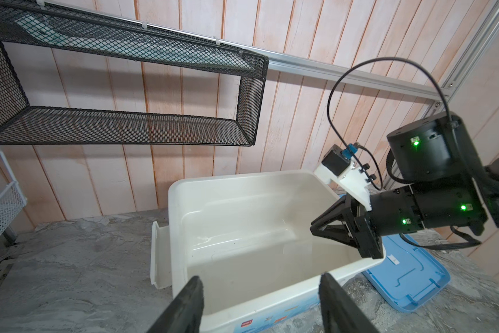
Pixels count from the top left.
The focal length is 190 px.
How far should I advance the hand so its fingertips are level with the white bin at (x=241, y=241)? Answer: Approximately 29.7 cm.
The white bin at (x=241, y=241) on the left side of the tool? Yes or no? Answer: Yes.
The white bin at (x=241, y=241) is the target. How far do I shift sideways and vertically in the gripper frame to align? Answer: 4.1 cm left, 26.5 cm down.
